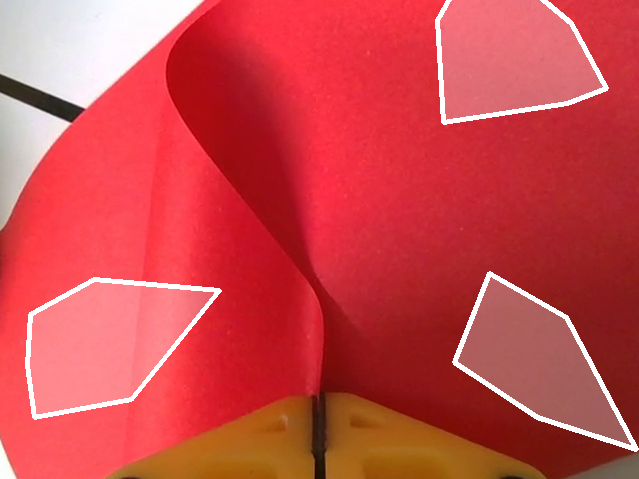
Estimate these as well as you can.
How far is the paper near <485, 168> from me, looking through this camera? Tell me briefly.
Estimated at 7.8 centimeters.

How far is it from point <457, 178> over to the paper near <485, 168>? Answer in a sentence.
I'd say 0.4 centimeters.

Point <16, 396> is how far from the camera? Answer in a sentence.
It's 12.7 centimeters away.

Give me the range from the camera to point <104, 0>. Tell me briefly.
About 10.3 centimeters from the camera.

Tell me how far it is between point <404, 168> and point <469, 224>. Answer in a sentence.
My estimate is 1.3 centimeters.

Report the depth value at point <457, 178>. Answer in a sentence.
It's 8.0 centimeters away.

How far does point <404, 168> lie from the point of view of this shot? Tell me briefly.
Approximately 8.3 centimeters.

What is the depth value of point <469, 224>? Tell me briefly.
Close to 8.0 centimeters.

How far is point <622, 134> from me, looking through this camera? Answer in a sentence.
I'd say 7.1 centimeters.

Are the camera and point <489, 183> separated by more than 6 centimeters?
yep

